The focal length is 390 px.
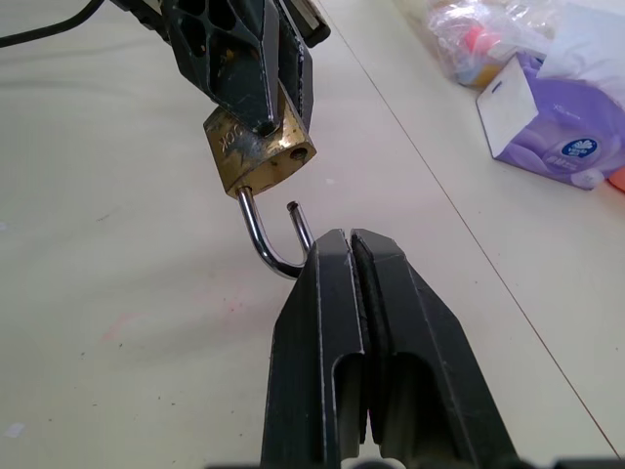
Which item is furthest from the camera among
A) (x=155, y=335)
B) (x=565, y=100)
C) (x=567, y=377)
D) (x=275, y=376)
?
(x=565, y=100)

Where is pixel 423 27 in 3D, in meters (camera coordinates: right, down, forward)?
(0.130, -0.231, 0.429)

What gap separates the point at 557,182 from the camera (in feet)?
1.188

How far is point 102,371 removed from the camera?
0.552ft

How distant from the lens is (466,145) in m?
0.354

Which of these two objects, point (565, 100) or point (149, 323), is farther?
point (565, 100)

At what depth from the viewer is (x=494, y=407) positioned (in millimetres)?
55

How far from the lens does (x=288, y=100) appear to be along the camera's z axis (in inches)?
4.17

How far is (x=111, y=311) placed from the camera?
0.184 metres

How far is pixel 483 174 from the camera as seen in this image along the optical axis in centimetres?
33.6

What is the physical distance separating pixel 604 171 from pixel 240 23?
0.374 metres

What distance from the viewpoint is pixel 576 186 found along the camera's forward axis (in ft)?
1.180

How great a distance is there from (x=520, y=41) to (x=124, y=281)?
37.7 cm

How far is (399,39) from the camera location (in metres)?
0.437

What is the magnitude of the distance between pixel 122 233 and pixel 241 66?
0.469ft

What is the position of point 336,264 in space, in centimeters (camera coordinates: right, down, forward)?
(0.6, 0.6, 7.6)

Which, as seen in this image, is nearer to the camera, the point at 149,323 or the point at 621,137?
the point at 149,323

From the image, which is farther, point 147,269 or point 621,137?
point 621,137

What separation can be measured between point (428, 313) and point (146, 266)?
0.172 metres

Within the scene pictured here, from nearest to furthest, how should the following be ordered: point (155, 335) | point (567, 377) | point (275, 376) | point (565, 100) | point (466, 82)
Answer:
1. point (275, 376)
2. point (155, 335)
3. point (567, 377)
4. point (565, 100)
5. point (466, 82)

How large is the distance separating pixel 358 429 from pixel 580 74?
0.374 m

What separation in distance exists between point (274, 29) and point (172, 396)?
0.154 metres

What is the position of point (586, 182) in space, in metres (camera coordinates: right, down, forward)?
(0.258, -0.048, 0.351)
